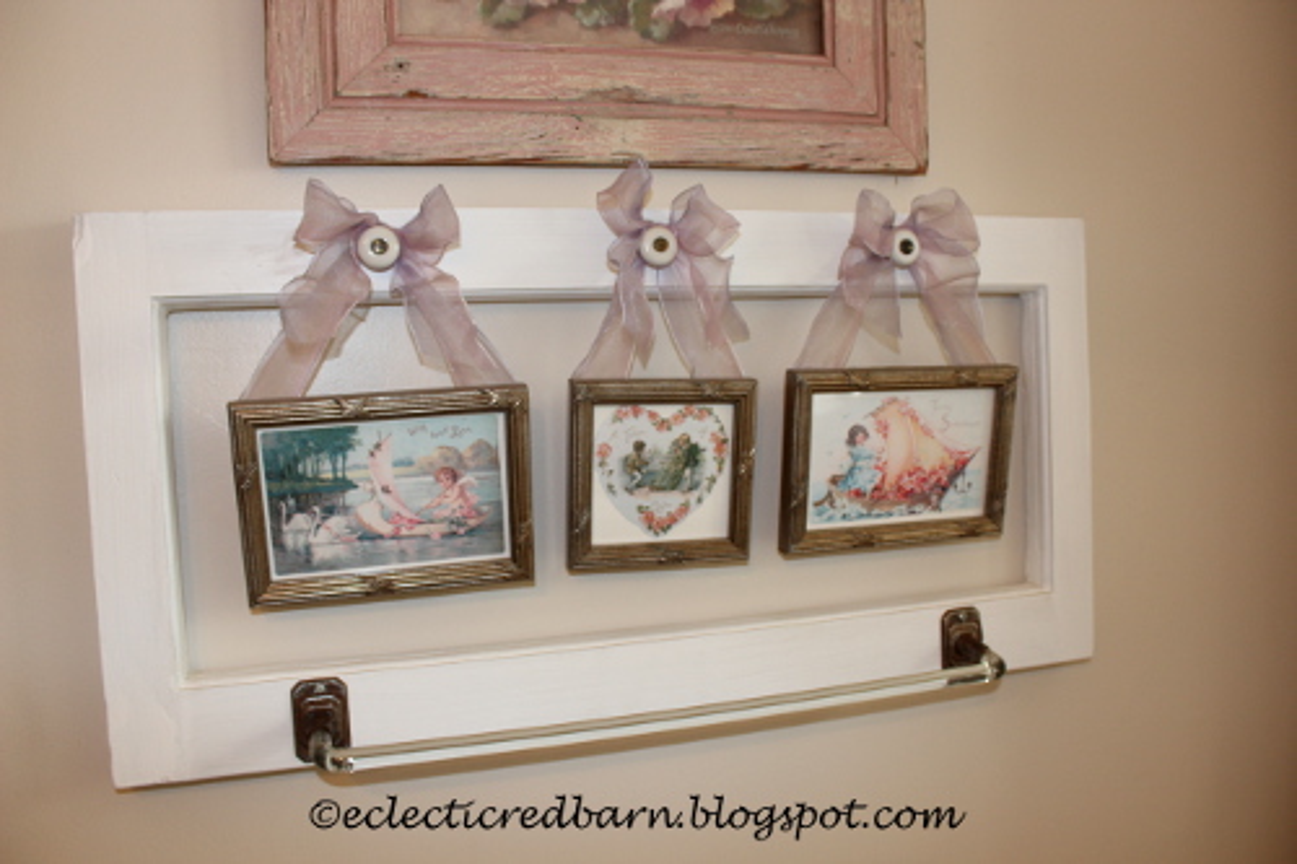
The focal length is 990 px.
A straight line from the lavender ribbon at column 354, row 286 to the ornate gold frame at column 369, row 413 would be 8.4 centimeters long.
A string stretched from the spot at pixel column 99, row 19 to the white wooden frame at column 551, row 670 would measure 51.8 centimeters.
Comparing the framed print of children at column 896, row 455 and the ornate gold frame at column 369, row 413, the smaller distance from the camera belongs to the ornate gold frame.
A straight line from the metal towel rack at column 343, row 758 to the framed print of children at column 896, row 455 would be 43.4 centimeters long.
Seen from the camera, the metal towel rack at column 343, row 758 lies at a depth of 62.3 centimeters.
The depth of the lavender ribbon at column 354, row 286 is 64.2 centimeters.
